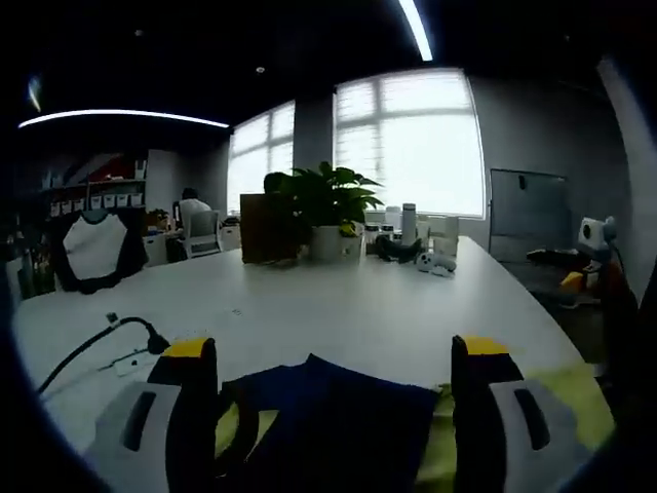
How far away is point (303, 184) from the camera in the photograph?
74.5 cm

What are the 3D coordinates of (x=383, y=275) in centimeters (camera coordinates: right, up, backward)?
(13.7, -9.2, -60.8)

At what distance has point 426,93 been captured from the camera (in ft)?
6.054

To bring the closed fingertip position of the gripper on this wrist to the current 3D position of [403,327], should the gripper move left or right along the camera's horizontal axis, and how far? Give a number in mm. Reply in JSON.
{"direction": "right", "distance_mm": 114}

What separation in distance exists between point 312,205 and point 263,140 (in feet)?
10.156

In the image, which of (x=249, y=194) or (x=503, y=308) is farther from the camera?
(x=249, y=194)

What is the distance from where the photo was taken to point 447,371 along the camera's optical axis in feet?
0.668

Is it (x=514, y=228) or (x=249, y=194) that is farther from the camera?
(x=514, y=228)

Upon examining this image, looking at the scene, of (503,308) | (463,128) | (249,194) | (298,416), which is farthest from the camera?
(463,128)

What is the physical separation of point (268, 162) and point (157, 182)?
272.3 centimetres

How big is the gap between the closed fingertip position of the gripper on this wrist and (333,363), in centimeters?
15.2

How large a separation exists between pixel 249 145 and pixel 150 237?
2.344 meters

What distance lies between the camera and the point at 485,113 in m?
1.563

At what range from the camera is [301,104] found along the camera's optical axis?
2.622m

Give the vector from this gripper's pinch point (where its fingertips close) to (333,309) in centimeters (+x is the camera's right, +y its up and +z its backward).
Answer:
(-0.3, -7.5, -27.4)

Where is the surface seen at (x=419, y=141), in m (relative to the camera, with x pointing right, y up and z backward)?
(0.907, 1.115, -2.028)

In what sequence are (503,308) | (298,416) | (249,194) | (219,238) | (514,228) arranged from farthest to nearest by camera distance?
(219,238)
(514,228)
(249,194)
(503,308)
(298,416)

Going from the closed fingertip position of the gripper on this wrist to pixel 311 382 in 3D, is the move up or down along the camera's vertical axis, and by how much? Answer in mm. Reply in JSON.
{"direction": "down", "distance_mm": 96}

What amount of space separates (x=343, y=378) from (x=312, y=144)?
2.857 meters

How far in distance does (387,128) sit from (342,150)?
62.7 cm

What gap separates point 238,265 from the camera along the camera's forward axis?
2.323ft

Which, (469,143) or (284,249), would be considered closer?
(284,249)

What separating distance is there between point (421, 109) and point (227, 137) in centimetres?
362.3

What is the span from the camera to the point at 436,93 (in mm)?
1787

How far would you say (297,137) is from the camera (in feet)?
8.974

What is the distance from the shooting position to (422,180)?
210.4cm

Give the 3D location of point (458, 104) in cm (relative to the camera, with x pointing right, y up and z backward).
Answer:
(133.7, 152.4, -170.2)
